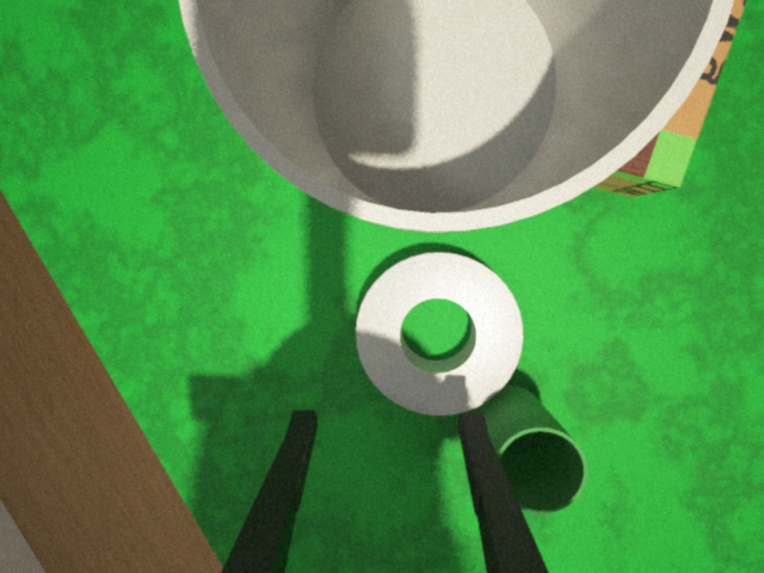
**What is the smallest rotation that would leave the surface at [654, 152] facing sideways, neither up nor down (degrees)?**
90

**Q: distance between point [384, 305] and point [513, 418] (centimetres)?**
6.6

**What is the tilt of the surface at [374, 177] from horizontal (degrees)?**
0

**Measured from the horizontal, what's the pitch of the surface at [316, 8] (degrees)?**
84

